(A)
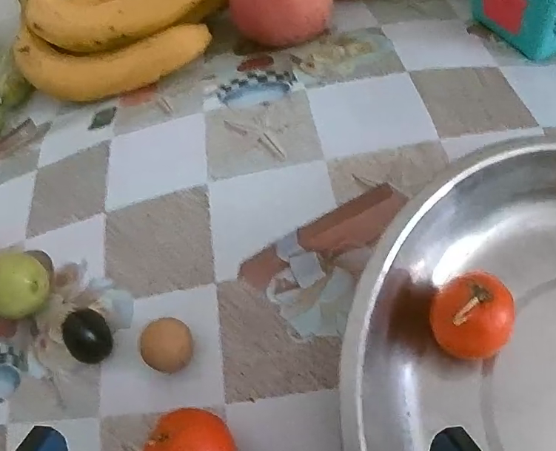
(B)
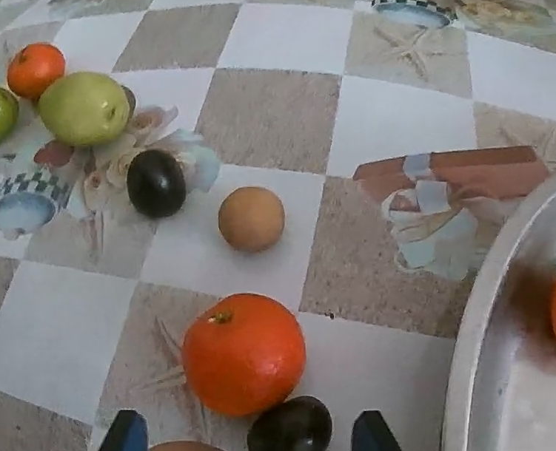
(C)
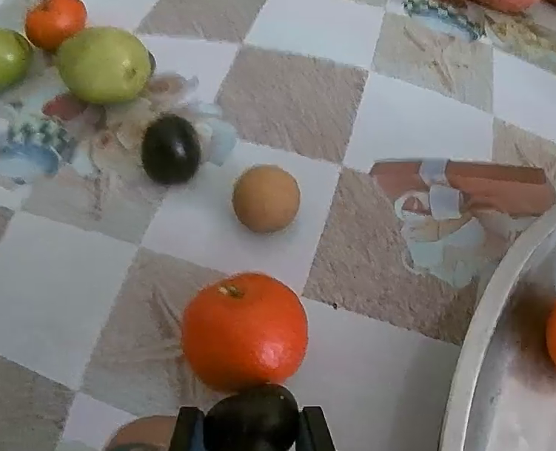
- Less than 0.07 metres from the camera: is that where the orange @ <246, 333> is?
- No
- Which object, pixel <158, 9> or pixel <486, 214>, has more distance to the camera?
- That's pixel <158, 9>.
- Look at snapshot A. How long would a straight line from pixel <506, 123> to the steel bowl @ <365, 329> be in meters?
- I get 0.165 metres.
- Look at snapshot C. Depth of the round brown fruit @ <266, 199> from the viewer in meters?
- I'd say 0.165 metres.
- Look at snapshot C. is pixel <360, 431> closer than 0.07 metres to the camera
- No
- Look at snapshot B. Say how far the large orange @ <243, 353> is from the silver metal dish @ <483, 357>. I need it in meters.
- Roughly 0.075 metres.
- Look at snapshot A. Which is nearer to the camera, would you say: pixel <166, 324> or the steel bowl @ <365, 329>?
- The nearer one is the steel bowl @ <365, 329>.
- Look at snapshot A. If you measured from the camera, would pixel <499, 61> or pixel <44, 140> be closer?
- Pixel <499, 61> is nearer the lens.
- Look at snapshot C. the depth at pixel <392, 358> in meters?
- 0.156 metres.
